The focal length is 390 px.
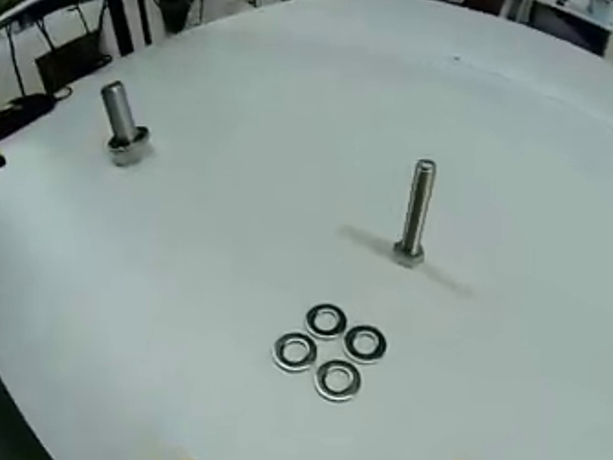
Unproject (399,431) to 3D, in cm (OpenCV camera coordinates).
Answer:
(3.9, 8.0, 13.8)

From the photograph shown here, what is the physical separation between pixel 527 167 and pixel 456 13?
0.719m

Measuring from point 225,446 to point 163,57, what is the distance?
553mm

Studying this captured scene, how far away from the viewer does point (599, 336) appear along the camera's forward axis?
0.165 metres

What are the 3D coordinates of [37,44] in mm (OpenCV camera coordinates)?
(-1409, -1080, 1543)

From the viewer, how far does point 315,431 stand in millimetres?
140

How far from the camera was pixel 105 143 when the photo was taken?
33.0cm

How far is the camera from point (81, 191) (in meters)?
0.275

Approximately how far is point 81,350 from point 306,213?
152 mm

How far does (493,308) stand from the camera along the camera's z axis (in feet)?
0.594

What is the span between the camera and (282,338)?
17.3 centimetres

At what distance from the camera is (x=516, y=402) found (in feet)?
0.469

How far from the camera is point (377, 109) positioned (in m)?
0.343

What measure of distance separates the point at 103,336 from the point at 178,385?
55 millimetres

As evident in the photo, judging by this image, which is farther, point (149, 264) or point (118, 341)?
point (149, 264)

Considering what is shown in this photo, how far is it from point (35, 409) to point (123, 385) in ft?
0.178

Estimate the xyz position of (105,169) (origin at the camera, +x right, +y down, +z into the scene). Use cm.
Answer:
(-16.8, -5.7, 29.4)

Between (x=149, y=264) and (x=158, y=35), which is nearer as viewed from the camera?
(x=149, y=264)

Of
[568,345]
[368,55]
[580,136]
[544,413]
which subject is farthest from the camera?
[368,55]

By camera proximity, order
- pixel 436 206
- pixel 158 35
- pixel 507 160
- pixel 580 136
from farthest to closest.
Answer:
pixel 158 35 > pixel 580 136 > pixel 507 160 > pixel 436 206

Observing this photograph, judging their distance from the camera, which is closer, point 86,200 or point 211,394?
point 211,394

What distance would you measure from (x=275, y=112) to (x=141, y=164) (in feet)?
0.413

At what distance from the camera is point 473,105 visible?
0.361 m
